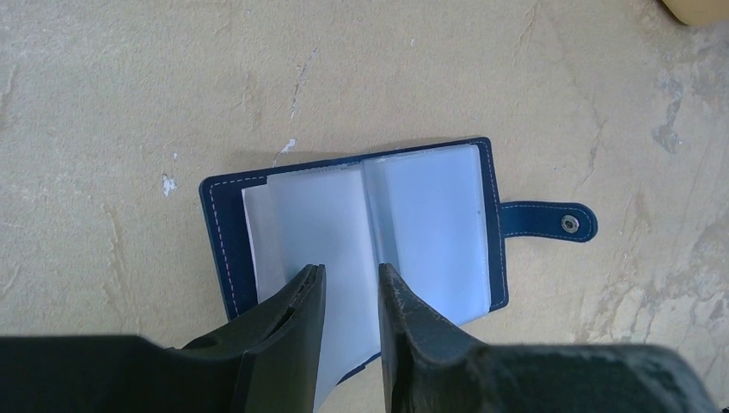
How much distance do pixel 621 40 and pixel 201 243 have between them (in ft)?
0.983

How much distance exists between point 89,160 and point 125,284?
0.052 m

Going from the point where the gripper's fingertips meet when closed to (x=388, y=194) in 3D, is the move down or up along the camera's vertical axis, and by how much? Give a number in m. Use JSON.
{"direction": "up", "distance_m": 0.032}

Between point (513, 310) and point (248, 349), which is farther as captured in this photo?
point (513, 310)

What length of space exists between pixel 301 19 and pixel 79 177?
116mm

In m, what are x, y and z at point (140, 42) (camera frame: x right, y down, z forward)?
(-0.093, -0.068, 0.148)

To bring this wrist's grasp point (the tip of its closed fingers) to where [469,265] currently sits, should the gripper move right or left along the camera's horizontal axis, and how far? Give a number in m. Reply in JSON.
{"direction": "right", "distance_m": 0.062}

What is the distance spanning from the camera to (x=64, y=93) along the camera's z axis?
14.0 centimetres

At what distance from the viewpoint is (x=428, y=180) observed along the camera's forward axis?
0.616 feet

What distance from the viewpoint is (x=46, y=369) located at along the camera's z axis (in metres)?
0.031

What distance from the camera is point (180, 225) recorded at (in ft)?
0.518

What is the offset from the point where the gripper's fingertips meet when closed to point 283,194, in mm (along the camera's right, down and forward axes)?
(-28, -32, 3)

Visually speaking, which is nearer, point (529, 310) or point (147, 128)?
point (147, 128)

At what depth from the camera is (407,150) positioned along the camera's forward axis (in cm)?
19.0

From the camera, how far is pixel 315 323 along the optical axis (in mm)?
117

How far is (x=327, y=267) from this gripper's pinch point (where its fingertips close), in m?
0.021

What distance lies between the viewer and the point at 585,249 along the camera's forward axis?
0.832ft

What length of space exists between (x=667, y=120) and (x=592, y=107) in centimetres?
8.3

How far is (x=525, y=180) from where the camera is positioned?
0.753 feet

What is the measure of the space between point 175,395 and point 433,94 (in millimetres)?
190

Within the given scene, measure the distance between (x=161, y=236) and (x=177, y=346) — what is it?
0.160ft

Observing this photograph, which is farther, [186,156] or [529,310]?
[529,310]

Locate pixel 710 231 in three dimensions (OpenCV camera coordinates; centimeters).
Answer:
(29.0, 1.9, 31.1)

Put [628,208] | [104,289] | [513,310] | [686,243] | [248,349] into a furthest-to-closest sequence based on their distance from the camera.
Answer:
[686,243], [628,208], [513,310], [104,289], [248,349]

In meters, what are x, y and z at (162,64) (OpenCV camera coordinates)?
(-0.086, -0.060, 0.152)

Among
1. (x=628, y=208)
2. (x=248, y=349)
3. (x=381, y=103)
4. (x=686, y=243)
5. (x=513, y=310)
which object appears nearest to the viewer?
(x=248, y=349)

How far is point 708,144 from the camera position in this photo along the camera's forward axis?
0.302 metres
